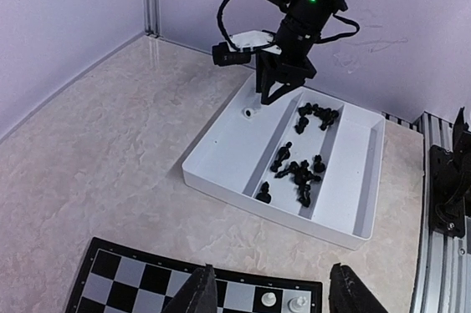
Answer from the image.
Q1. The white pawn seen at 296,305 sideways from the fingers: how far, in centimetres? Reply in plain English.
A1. Best guess: 3.0 cm right.

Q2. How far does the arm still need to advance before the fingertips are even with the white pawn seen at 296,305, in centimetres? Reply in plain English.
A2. 11.1 cm from the fingertips.

